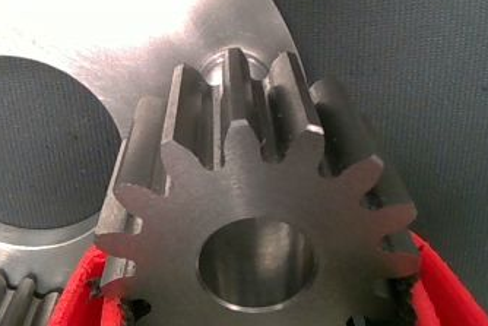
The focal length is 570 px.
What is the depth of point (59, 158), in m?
0.136
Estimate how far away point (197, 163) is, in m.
0.067
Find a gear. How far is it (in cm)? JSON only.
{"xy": [230, 246], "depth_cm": 8.1}
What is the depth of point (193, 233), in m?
0.071
